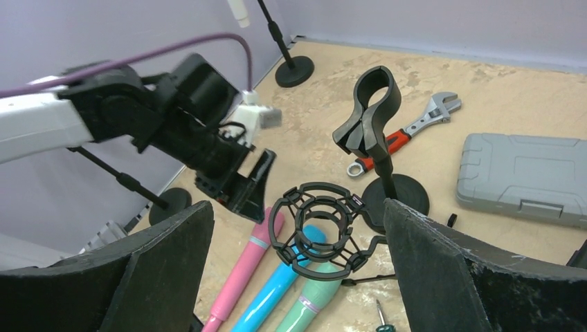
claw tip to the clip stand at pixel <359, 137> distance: 19.1 centimeters
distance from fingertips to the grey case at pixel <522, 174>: 40.2 centimeters
